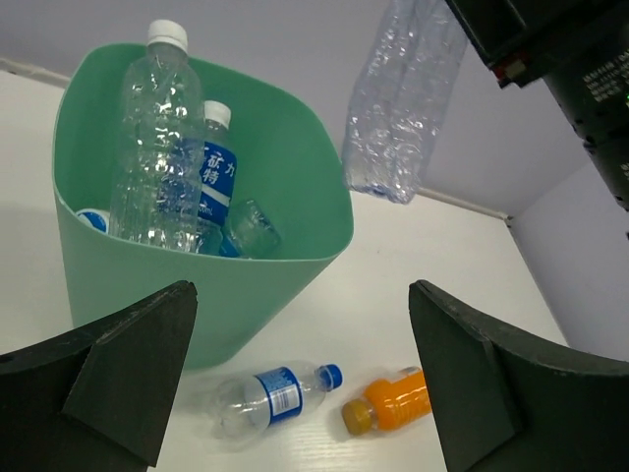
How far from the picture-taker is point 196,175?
292mm

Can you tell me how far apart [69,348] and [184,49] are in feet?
0.938

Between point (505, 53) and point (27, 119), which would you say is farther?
point (27, 119)

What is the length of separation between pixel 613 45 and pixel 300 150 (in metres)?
0.251

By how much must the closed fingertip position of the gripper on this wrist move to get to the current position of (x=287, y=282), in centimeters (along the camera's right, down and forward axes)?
(-1.6, 1.5, 13.8)

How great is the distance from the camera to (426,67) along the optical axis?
0.826ft

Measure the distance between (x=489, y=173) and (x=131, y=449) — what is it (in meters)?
0.947

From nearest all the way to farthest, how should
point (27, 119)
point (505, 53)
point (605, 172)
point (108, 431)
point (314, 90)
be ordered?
point (108, 431) < point (505, 53) < point (605, 172) < point (27, 119) < point (314, 90)

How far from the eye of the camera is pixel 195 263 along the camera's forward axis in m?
0.233

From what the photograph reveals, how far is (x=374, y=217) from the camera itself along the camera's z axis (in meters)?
0.750

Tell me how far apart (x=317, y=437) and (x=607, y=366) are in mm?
453

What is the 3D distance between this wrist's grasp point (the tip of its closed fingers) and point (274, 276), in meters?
0.124

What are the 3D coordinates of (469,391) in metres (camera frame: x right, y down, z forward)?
(0.035, 0.035, 0.089)

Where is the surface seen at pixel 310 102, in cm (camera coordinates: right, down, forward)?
(-1.3, -25.2, 69.8)

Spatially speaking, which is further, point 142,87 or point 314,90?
point 314,90

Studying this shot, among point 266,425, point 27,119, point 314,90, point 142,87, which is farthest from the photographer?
point 314,90

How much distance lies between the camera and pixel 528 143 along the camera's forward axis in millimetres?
833

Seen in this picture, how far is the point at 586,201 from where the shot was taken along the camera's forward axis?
891 millimetres

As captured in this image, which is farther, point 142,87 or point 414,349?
point 414,349

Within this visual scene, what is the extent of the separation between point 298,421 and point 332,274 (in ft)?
0.758

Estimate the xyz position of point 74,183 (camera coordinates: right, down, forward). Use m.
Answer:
(-0.182, -0.043, 0.285)

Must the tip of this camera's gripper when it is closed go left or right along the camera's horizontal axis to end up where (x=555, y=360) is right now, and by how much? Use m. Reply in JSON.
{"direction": "right", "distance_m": 0.048}

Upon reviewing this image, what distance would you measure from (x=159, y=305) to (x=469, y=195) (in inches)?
37.61

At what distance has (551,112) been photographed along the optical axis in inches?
30.31

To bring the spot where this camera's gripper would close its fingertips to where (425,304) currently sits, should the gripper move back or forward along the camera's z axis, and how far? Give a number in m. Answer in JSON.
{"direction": "back", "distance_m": 0.025}

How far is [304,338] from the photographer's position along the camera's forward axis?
523 mm

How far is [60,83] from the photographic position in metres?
0.594
